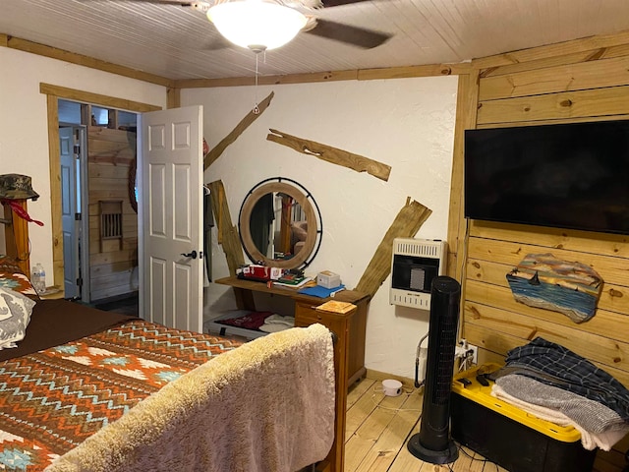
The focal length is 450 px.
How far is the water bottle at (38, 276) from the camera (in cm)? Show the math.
Edge pixels: (37, 262), (39, 293)
True size ≈ 21.0 cm
Size in the image = √((39 − 37)² + (293 − 262)²) = 31 px
Distance from the camera = focal length × true size ÷ size in the image = 450 × 21.0 ÷ 31 = 304.8 cm
